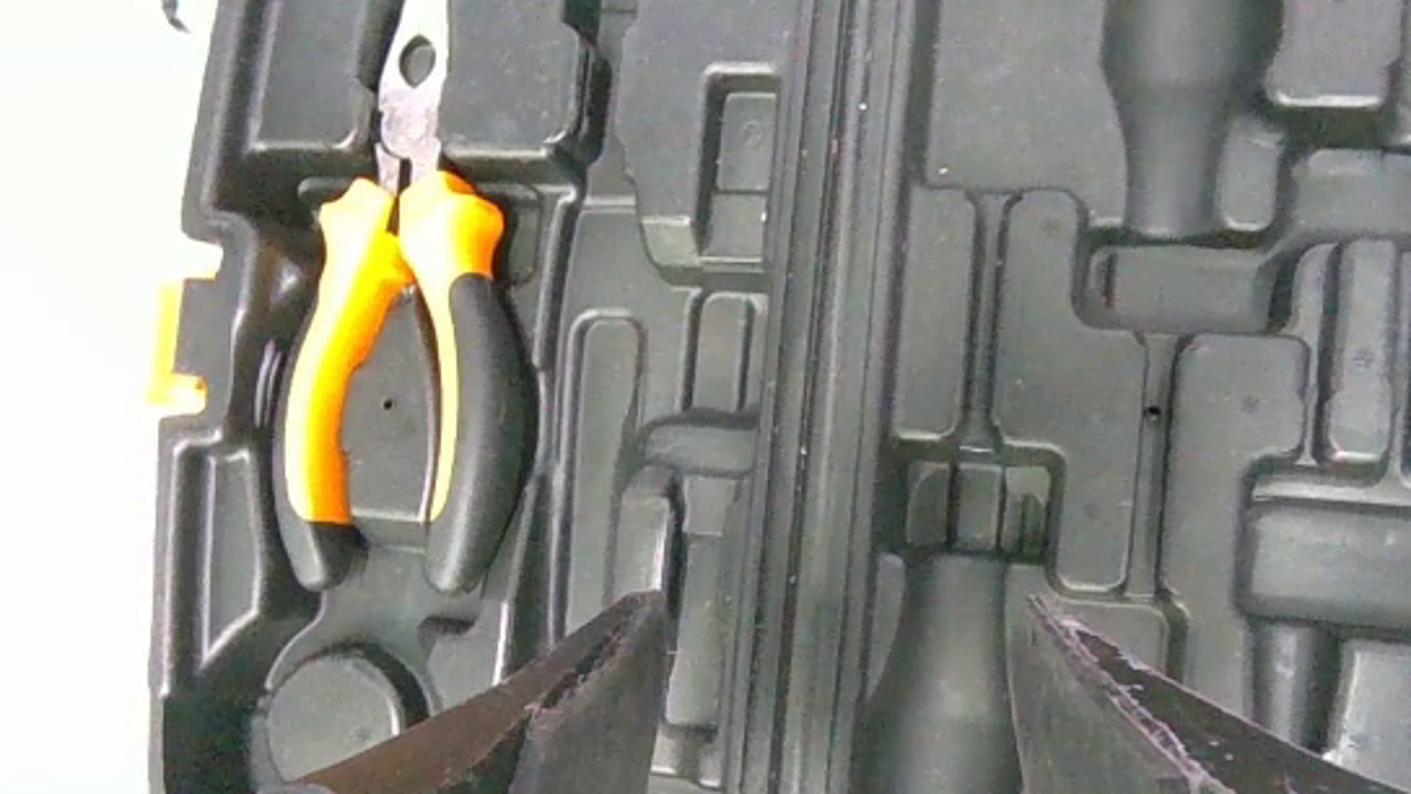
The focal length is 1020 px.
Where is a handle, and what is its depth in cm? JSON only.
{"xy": [447, 227], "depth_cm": 22.1}
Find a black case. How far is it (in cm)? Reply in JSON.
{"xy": [1150, 245], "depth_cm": 19.8}
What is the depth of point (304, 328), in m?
0.225
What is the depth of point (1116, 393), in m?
0.195
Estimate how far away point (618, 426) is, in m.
0.225
